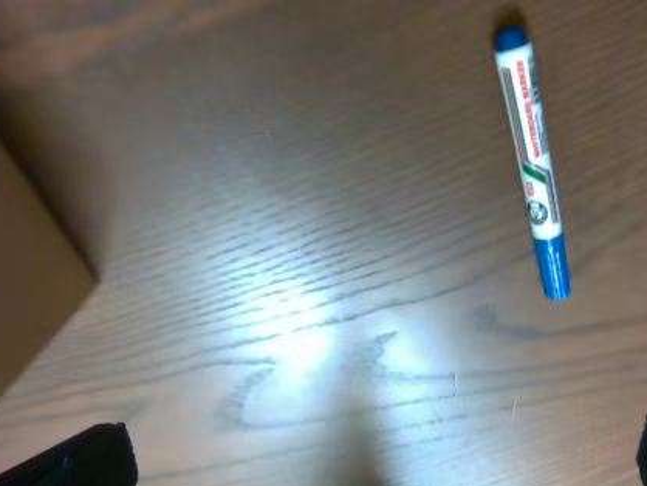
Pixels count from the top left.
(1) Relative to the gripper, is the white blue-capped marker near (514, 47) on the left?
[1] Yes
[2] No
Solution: [2] No
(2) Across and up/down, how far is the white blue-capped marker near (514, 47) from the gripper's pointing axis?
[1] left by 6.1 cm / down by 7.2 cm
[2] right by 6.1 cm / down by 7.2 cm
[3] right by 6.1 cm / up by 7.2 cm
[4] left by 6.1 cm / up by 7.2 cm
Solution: [3] right by 6.1 cm / up by 7.2 cm
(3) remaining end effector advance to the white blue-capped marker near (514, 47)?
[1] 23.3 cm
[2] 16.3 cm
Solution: [2] 16.3 cm
